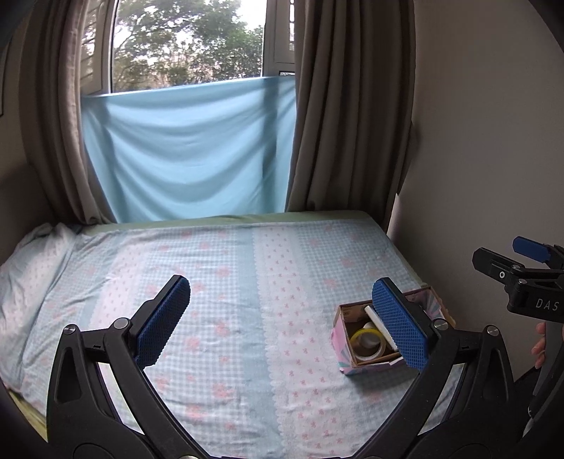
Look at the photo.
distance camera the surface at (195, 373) Roughly 16.2 in from the viewpoint.
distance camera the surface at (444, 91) Roughly 23.3 in from the viewpoint.
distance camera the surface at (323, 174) Roughly 38.7 in from the viewpoint.
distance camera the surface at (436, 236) Roughly 30.3 in from the viewpoint.
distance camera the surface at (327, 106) Roughly 31.9 in from the viewpoint.
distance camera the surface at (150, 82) Roughly 31.4 in from the viewpoint.
